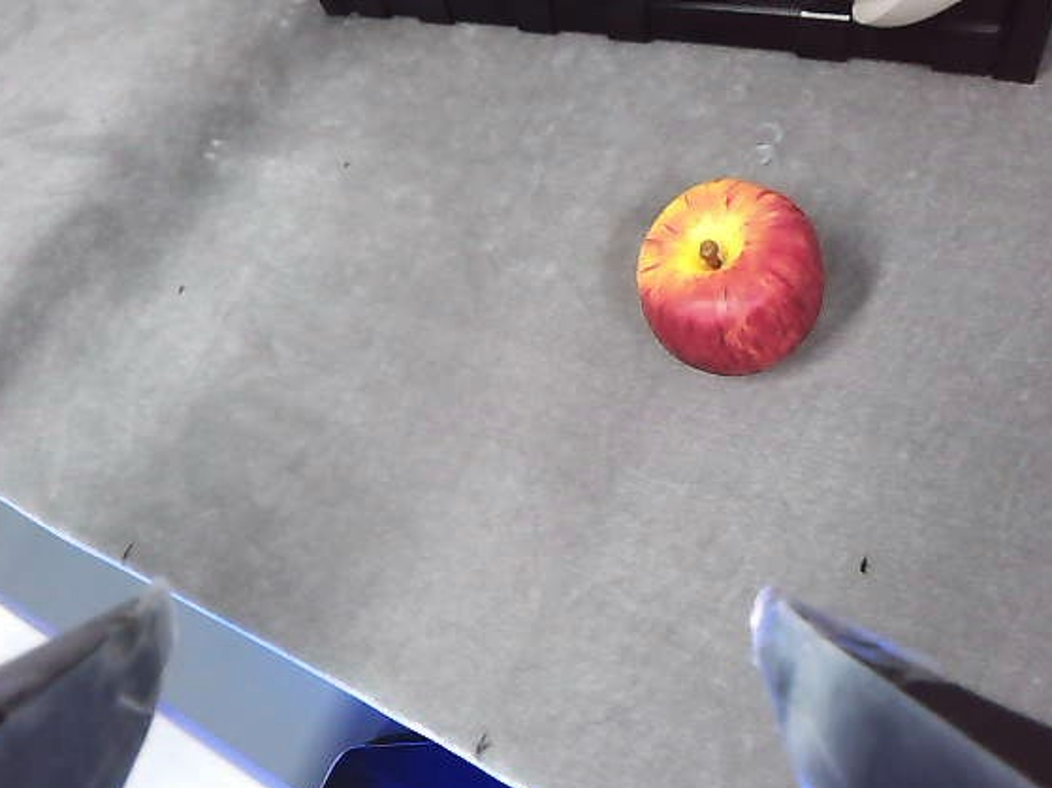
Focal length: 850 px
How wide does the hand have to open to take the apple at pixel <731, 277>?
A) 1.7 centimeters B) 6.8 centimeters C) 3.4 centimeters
B

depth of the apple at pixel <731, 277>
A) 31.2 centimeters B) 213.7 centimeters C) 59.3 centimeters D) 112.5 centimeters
A

